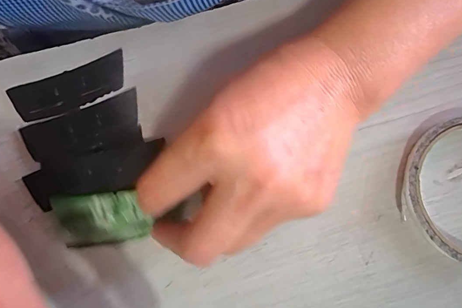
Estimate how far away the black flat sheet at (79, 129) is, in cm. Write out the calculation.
Endpoints: (25, 146), (137, 106)
True size ≈ 7.5 cm
Size in the image = √((137 - 25)² + (146 - 106)²) = 119 px
Focal length ≈ 340 px
Depth = focal length · true size / size in the image = 340 · 7.5 / 119 = 21.4 cm
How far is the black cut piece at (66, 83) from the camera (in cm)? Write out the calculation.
Endpoints: (15, 109), (123, 69)
True size ≈ 7.4 cm
Size in the image = √((123 - 15)² + (109 - 69)²) = 115 px
Depth = focal length · true size / size in the image = 340 · 7.4 / 115 = 21.9 cm
